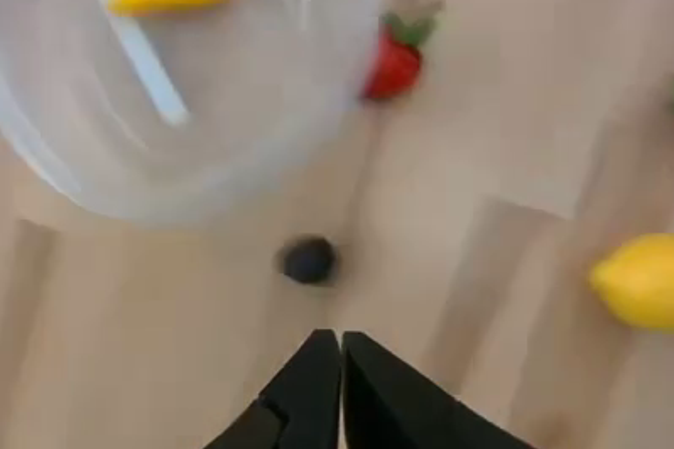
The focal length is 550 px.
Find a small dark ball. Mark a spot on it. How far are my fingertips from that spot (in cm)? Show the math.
Where the fingertips would meet: pixel (339, 354), depth ≈ 11.0 cm
Small dark ball: pixel (308, 255), depth ≈ 26.4 cm
Ahead = object depth − fingertip depth = 26.4 − 11.0 = 15.4 cm
Right of the fingertips ≈ -0.1 cm
Down from the fingertips ≈ -2.0 cm
Straight-line distance = √(ahead² + right² + down²) = √(15.4² + (-0.1)² + (-2.0)²) = 15.5 cm
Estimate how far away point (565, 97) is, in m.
0.269
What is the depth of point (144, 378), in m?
0.286
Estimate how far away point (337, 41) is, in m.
0.277
